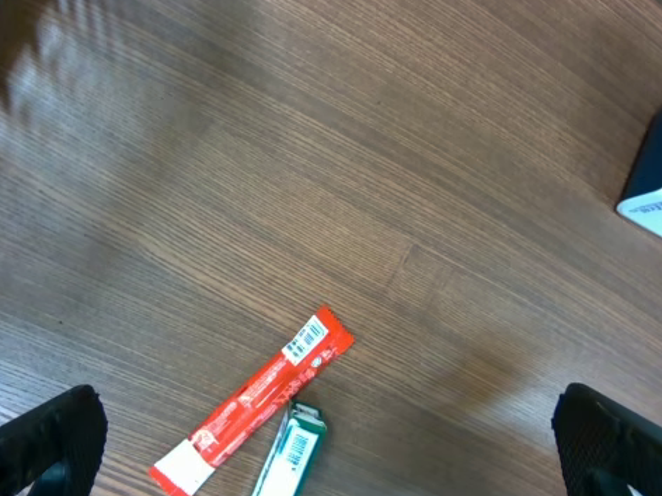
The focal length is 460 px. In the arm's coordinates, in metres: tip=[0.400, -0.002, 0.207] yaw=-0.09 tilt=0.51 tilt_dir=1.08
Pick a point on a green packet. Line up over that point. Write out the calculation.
Green packet: pixel (300, 432)
Going straight down, the gripper lands at: (260, 302)
Offset right in the image: about 0.023 m
Offset up in the image: about -0.077 m
Image right, in the arm's axes = (cos(yaw), sin(yaw)) = (cos(-0.09), sin(-0.09)) = (0.996, -0.090)
Image up, in the arm's axes = (-sin(yaw), cos(yaw)) = (0.090, 0.996)
Move = offset right * image right + offset up * image up = 0.023 * (0.996, -0.090) + (-0.077) * (0.090, 0.996) = (0.016, -0.079) m
Goal = tip + move = (0.400, -0.002) + (0.016, -0.079) = (0.416, -0.081) m
Length of the move = sqrt(0.016^2 + (-0.079)^2) = 0.081 m
Already lined up (within 0.02 m)? 0.081 >= 0.02, so no
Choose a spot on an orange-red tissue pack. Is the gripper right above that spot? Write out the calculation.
Orange-red tissue pack: pixel (183, 470)
Going straight down, the gripper lands at: (260, 302)
Offset right in the image: about -0.050 m
Offset up in the image: about -0.109 m
Image right, in the arm's axes = (cos(yaw), sin(yaw)) = (cos(-0.09), sin(-0.09)) = (0.996, -0.090)
Image up, in the arm's axes = (-sin(yaw), cos(yaw)) = (0.090, 0.996)
Move = offset right * image right + offset up * image up = -0.050 * (0.996, -0.090) + (-0.109) * (0.090, 0.996) = (-0.060, -0.104) m
Goal = tip + move = (0.400, -0.002) + (-0.060, -0.104) = (0.340, -0.106) m
Length of the move = sqrt((-0.060)^2 + (-0.104)^2) = 0.120 m
Lined up (within 0.02 m)? 0.120 >= 0.02, so no
